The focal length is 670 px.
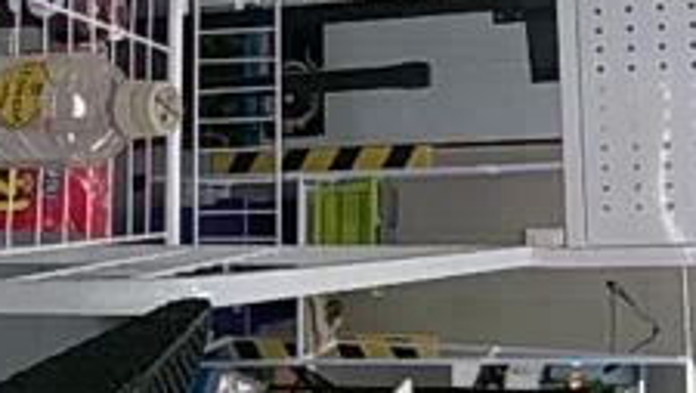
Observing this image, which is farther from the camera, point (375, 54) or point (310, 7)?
point (375, 54)

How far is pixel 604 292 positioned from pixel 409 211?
0.68 meters

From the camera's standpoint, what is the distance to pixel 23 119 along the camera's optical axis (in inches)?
14.72

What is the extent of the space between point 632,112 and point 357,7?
1.11 m

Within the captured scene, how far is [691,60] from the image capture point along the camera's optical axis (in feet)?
1.59

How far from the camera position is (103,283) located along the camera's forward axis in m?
0.35

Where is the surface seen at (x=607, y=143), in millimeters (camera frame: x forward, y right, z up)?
(506, 205, 41)

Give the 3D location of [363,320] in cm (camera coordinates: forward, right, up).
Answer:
(228.9, 6.2, -40.3)

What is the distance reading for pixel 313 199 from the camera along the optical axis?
2.04 m

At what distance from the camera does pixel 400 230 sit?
7.410ft

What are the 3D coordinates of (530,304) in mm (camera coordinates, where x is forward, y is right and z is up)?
(2091, 576, -342)

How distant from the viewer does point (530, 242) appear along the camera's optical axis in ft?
6.84

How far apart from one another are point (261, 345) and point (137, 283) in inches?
69.36

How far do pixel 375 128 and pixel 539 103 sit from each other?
568 millimetres

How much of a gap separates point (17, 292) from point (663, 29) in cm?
46.0

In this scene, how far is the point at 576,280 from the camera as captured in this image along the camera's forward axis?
80.50 inches

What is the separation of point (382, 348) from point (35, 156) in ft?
6.30

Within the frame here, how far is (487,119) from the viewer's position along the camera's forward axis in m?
2.19

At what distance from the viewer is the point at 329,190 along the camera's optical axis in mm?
2024
